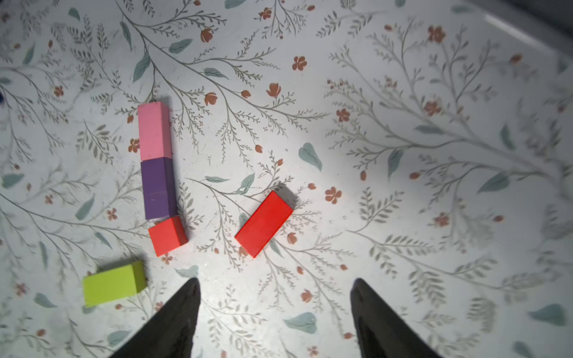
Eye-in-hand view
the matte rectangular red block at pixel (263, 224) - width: 1.1in
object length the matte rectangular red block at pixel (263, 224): 2.3in
